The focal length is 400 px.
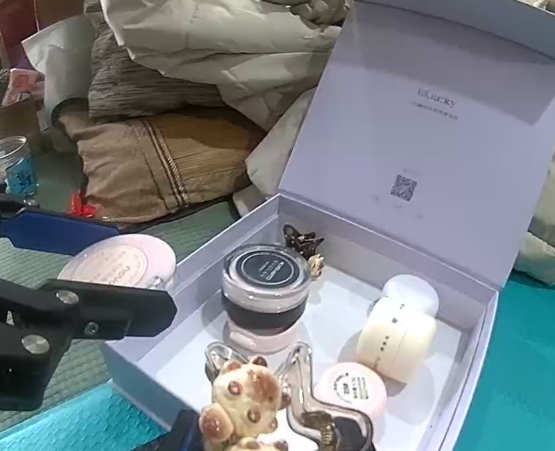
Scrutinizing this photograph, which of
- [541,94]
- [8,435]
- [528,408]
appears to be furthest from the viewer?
[541,94]

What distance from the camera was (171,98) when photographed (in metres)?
0.449

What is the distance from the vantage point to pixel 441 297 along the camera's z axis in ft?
1.061

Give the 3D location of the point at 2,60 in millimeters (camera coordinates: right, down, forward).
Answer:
(-645, -446, 752)

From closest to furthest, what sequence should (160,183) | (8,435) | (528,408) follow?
(8,435), (528,408), (160,183)

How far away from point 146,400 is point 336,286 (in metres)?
0.195

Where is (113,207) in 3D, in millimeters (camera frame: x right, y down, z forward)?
(-184, -27, 431)

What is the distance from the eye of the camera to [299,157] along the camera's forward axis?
37.6 centimetres

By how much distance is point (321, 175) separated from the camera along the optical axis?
36.5cm

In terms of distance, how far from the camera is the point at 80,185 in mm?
506

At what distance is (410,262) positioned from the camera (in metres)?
0.330

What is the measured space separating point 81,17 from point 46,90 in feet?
0.397

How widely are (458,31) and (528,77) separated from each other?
0.075 metres

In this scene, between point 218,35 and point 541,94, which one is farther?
point 218,35

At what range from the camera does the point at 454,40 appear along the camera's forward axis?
0.319 meters

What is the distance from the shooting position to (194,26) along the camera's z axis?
35.7 cm

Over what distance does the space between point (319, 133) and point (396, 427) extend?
0.849 feet

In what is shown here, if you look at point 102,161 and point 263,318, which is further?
point 102,161

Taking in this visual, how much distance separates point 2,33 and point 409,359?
1.005 m

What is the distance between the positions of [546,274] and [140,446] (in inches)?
17.17

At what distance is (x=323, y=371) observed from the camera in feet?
0.920

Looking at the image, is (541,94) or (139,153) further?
(139,153)

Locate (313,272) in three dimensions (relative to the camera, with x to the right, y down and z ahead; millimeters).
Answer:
(32, 41, 351)
